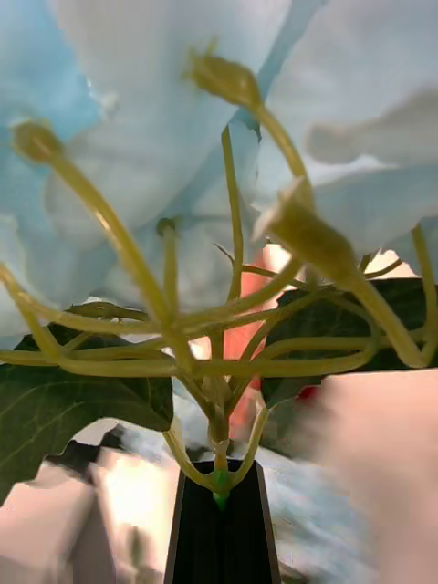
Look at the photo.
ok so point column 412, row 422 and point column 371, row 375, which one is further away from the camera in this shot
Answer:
point column 371, row 375
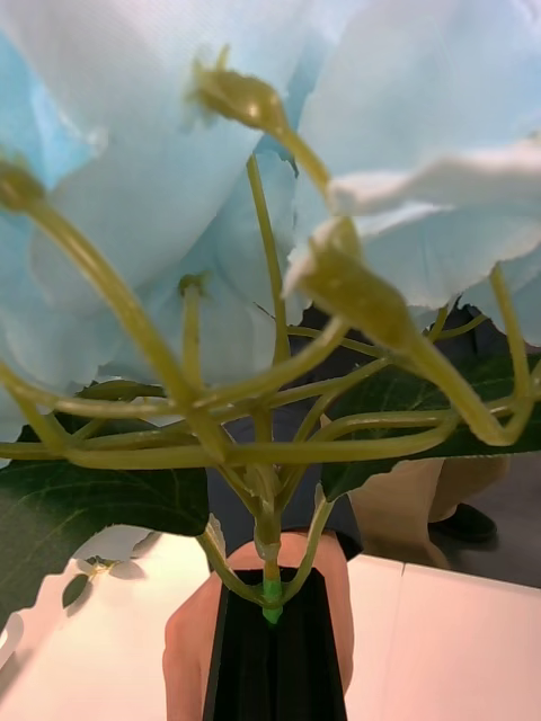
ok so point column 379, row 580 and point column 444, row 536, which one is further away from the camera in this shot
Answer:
point column 444, row 536
